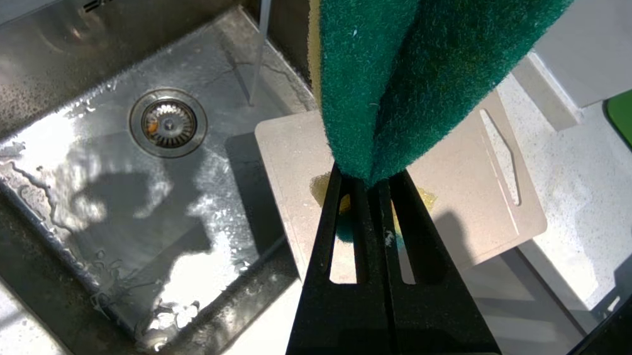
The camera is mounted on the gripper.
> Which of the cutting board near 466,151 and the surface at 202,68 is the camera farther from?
the surface at 202,68
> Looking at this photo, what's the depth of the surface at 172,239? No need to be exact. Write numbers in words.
sixty-two centimetres
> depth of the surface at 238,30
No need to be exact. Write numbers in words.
seventy-two centimetres
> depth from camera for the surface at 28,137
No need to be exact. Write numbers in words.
fifty-nine centimetres
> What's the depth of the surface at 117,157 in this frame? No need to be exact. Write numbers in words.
sixty-two centimetres
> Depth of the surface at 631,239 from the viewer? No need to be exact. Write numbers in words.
sixty-one centimetres
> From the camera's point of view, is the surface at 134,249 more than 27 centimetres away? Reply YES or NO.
YES
